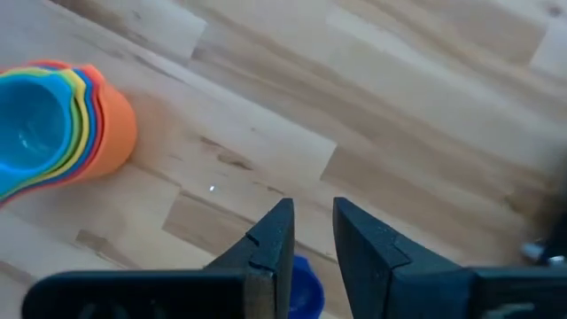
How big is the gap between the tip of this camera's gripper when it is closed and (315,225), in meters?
0.141

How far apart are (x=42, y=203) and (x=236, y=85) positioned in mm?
197

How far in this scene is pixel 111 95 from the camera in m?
0.205

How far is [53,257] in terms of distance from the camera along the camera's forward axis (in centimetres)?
24.9

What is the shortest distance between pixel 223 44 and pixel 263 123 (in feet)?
0.246

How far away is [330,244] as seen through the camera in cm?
24.5

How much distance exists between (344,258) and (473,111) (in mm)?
216

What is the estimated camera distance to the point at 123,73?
0.245 meters

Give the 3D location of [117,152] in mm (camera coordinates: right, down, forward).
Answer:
(-131, -6, 219)

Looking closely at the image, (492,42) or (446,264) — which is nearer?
(446,264)

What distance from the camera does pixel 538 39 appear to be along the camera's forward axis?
0.238m

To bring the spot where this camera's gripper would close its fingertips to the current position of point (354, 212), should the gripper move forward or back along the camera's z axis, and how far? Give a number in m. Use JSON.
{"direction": "back", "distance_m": 0.018}

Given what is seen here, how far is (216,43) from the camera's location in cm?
24.3

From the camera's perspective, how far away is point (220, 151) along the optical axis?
0.245 meters

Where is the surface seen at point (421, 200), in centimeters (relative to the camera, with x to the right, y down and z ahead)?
(11.2, 3.4, 24.3)

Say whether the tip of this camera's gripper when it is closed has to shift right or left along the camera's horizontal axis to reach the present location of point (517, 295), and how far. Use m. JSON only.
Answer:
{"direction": "right", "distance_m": 0.018}

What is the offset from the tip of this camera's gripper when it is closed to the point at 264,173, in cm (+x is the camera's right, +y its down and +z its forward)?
(-3.1, -0.7, 13.5)

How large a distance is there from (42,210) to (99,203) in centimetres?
5.2

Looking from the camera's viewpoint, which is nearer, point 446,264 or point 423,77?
point 446,264

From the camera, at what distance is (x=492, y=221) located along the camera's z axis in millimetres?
242

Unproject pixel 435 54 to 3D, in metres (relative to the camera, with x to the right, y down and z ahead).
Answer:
(0.124, -0.089, 0.240)

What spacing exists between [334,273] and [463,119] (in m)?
0.170

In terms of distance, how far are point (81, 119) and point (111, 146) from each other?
0.029 m

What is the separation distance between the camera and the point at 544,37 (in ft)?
0.782
